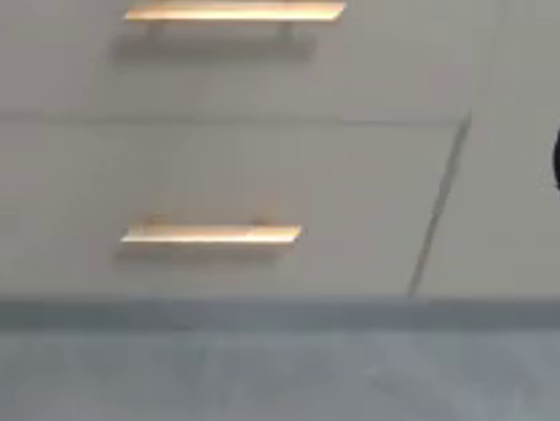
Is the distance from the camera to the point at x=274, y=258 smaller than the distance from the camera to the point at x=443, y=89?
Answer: nope
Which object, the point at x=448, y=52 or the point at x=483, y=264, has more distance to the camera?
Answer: The farther one is the point at x=483, y=264.
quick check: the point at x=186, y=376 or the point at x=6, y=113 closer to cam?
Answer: The point at x=6, y=113 is the nearer one.
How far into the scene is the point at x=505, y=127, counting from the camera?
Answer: Close to 78.2cm.
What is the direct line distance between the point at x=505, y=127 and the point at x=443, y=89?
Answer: Looks like 7.6cm.
